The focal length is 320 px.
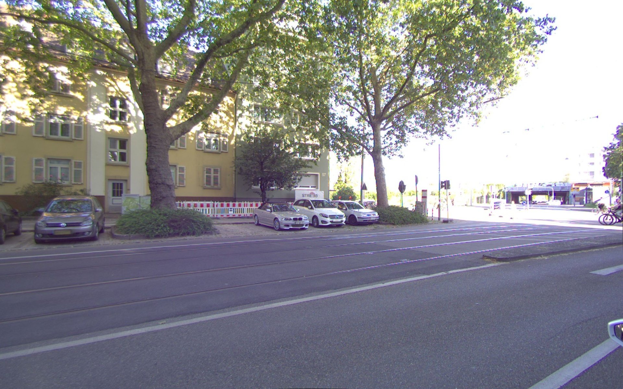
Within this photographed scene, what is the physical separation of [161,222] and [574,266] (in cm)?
1320

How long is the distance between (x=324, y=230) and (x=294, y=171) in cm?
1663

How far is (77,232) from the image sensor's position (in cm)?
1093

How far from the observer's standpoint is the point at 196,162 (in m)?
26.3

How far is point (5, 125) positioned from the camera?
20.0 meters

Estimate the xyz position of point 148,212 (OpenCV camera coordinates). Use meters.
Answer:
(-6.92, 0.64, 13.37)

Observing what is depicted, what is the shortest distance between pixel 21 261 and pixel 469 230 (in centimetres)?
1532

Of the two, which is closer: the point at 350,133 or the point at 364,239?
the point at 364,239

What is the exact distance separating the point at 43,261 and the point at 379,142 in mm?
19940

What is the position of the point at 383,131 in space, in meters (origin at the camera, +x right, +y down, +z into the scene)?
(5.80, -5.23, 26.62)

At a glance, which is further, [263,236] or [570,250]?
[263,236]

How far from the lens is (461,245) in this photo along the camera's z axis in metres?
9.69

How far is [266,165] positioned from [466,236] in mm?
15932

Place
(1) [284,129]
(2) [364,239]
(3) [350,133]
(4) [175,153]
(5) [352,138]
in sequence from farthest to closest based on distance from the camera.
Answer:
(1) [284,129] > (4) [175,153] > (5) [352,138] > (3) [350,133] > (2) [364,239]

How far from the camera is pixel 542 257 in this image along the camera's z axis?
25.6 feet

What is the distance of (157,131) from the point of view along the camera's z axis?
14.1 meters

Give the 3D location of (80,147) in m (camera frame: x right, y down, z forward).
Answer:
(-16.17, -3.30, 22.12)

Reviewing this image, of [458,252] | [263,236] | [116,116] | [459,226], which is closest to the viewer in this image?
[458,252]

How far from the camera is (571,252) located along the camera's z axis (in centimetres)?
857

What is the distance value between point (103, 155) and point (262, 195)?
11.7 m

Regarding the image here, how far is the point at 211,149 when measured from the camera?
27.0 m

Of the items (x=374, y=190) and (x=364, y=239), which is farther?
(x=374, y=190)

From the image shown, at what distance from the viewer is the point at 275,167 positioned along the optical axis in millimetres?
24132
